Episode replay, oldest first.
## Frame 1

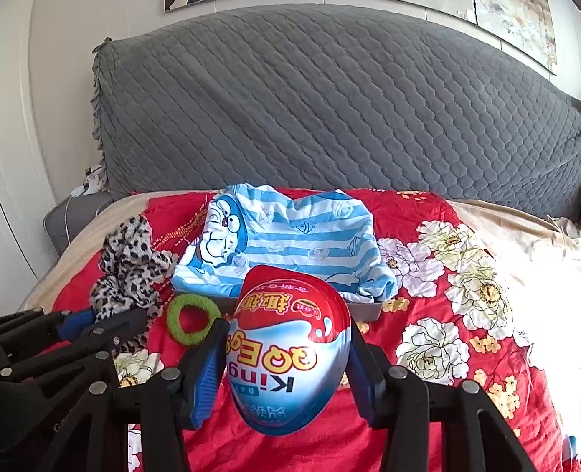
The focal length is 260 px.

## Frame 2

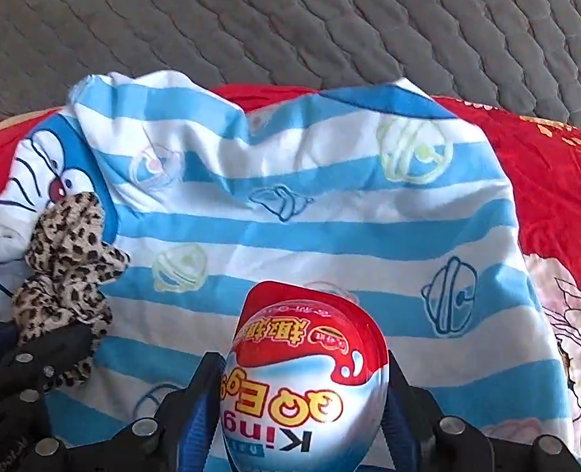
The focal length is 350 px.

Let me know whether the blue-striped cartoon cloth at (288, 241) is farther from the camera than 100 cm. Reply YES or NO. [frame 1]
NO
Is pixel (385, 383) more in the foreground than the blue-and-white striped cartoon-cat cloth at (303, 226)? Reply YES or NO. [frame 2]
YES
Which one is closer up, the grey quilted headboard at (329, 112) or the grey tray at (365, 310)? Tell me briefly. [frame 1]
The grey tray, I think.
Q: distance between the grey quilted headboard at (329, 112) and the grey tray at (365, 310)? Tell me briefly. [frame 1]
I'd say 55.0 cm.
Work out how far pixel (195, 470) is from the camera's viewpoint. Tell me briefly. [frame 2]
Depth: 7.1 cm.
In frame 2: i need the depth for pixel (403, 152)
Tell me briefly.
Close to 15.8 cm.
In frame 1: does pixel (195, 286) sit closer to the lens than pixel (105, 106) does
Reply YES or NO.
YES
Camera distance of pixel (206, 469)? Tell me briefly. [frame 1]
Approximately 16.4 cm.
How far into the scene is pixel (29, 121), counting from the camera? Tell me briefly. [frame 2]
It's 32.9 cm away.
